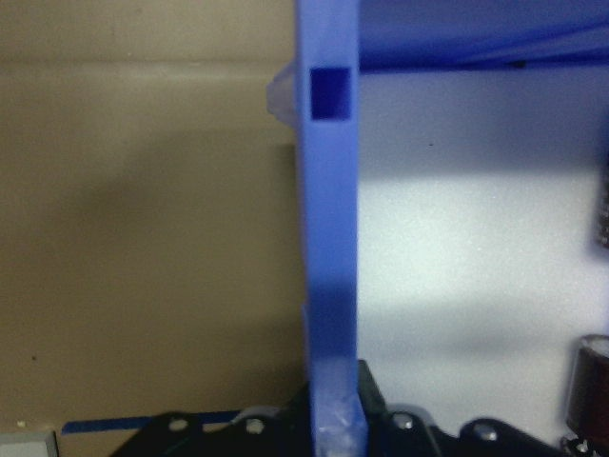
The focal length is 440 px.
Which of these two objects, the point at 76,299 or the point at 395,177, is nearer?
the point at 395,177

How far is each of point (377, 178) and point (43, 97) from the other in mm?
211

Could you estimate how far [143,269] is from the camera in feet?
0.961

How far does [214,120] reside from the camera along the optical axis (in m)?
0.277

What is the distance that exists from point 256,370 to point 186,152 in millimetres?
161

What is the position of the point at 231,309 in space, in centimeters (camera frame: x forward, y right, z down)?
(30.5, -5.3, 5.7)

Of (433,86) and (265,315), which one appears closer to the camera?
(433,86)

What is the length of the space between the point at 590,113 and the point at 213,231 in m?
0.220

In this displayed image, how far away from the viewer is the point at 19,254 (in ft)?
0.930

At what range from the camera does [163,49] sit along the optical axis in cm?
26.6

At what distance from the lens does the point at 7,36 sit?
258mm

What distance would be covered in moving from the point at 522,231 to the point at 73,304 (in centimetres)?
27.7

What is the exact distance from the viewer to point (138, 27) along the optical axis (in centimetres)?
26.4

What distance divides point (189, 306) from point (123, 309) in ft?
0.145

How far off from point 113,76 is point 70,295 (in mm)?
145

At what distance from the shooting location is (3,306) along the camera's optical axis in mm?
289

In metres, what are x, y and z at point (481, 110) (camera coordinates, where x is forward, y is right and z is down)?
(0.199, 0.078, -0.053)

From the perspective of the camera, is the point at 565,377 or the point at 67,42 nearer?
the point at 565,377

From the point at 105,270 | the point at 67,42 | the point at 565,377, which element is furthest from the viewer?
the point at 105,270

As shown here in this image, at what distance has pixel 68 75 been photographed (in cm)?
26.5

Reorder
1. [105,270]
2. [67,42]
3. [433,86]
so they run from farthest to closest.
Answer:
[105,270], [67,42], [433,86]

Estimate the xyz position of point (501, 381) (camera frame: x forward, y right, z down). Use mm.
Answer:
(232, 102, 81)

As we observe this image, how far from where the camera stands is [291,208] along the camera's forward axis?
292 millimetres
